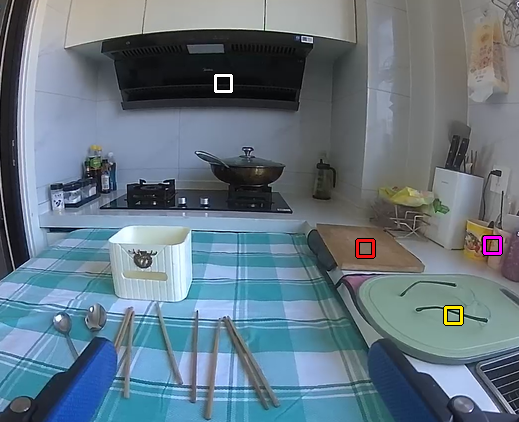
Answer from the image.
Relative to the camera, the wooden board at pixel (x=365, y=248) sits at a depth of 74.0 cm.
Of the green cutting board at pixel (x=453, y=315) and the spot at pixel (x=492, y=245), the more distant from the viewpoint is the spot at pixel (x=492, y=245).
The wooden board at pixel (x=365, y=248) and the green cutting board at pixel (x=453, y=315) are 33.3 cm apart.
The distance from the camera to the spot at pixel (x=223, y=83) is 134.4 cm.
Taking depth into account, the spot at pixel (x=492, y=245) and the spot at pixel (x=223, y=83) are 126.2 cm apart.
